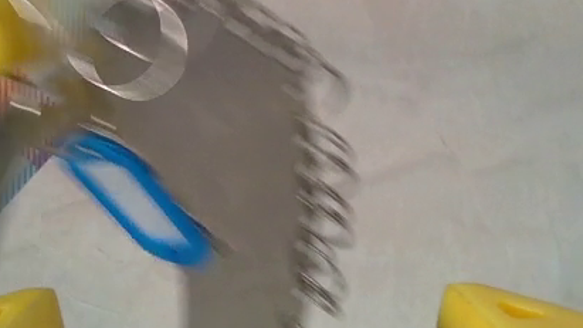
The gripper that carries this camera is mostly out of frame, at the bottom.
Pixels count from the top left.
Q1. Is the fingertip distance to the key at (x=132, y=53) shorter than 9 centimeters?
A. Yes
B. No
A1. A.

